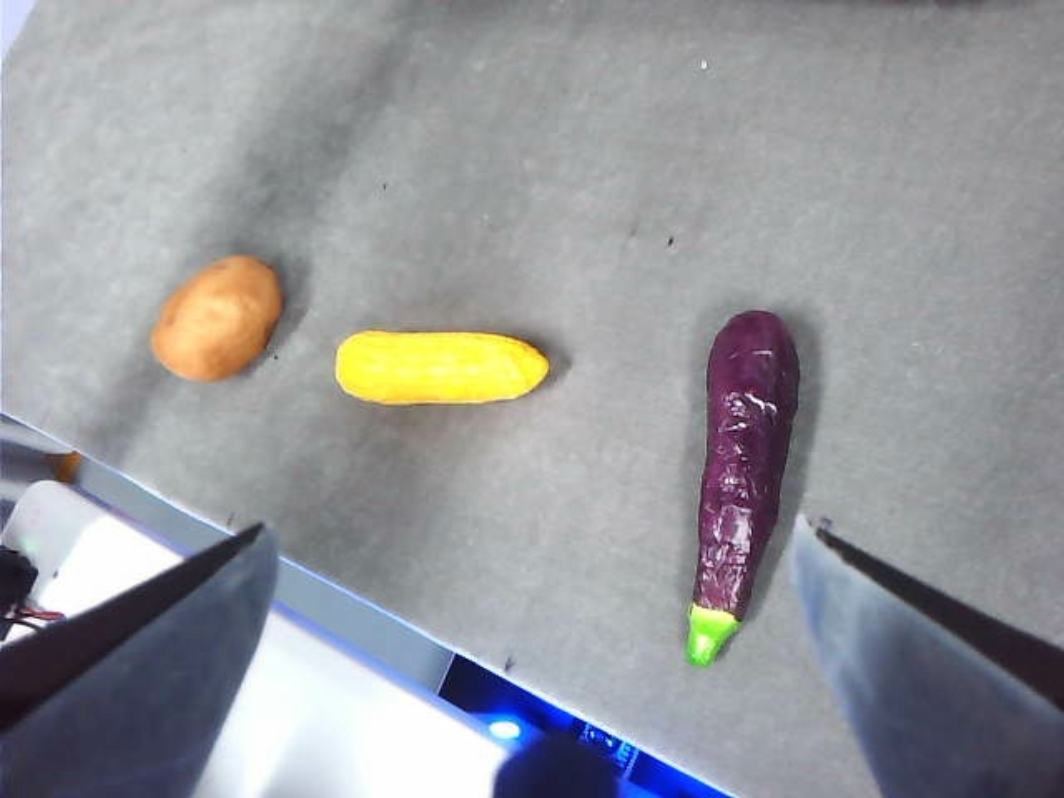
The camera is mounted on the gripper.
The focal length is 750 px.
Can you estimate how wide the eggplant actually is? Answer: Approx. 3.7 cm.
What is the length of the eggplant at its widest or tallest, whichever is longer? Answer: Approx. 15.2 cm.
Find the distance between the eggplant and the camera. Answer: Approx. 34.0 cm.
